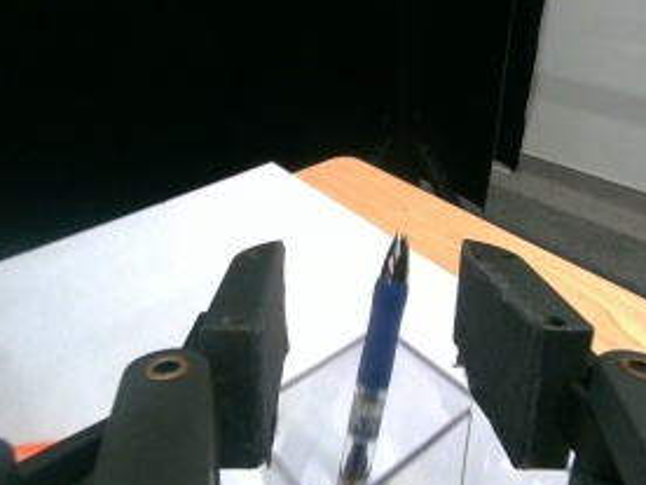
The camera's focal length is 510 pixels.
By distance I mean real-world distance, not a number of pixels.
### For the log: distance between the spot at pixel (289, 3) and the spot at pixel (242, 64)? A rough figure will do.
7 inches

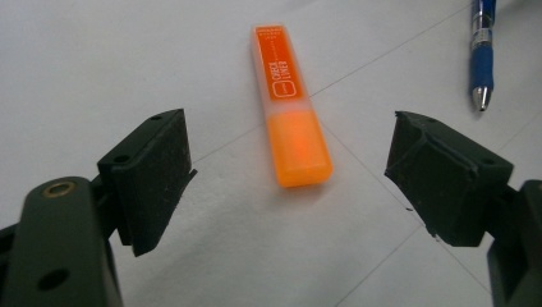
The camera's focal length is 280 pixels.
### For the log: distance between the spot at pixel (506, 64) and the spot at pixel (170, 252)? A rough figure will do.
10 inches

